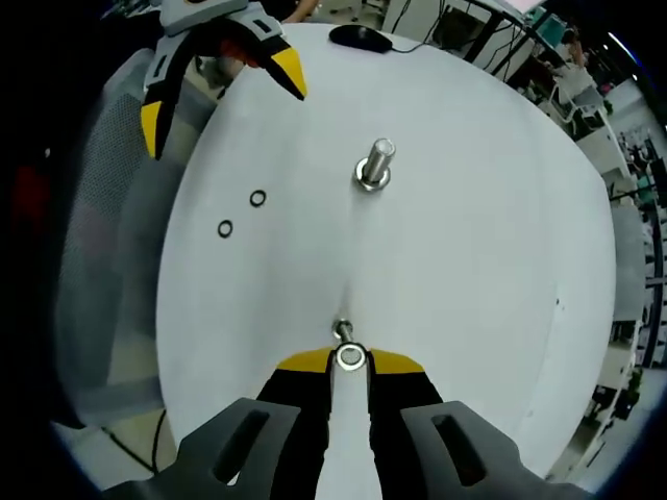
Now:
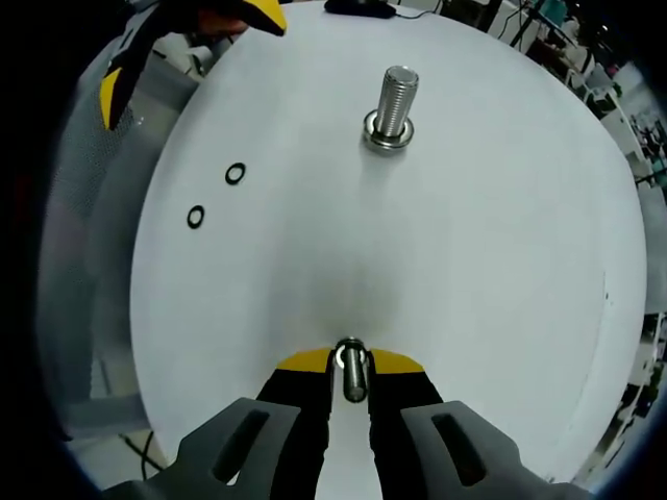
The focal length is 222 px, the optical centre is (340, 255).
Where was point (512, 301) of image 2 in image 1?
[458, 300]
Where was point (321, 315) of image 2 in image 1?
[320, 303]
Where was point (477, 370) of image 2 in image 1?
[431, 348]
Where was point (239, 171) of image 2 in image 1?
[261, 196]
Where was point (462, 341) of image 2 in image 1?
[418, 325]
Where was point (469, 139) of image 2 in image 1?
[435, 178]
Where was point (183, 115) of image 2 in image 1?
[204, 135]
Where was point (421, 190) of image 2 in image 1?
[392, 219]
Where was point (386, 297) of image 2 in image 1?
[364, 292]
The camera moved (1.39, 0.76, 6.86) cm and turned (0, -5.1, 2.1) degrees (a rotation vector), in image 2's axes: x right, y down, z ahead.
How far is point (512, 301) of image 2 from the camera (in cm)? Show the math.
Same point in image 1: (458, 300)
Lens distortion: too large to triangulate
Estimated depth ~ 13.4 cm
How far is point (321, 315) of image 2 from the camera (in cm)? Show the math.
Same point in image 1: (320, 303)
Lens distortion: small
Without the rotation = (320, 303) rotated by (0, 5.1, -2.1) degrees = (342, 303)
Shift in x = 342 - 321 = 21 px
Pixels from centre = 342 - 340 = 2 px
Depth = (focal length * move right - pixels from centre * move ahead) / shift = (222 * 1.39 - 2 * 6.86) / 21 = (308.58 - 13.72) / 21 = 294.86 / 21 = 14.0 cm
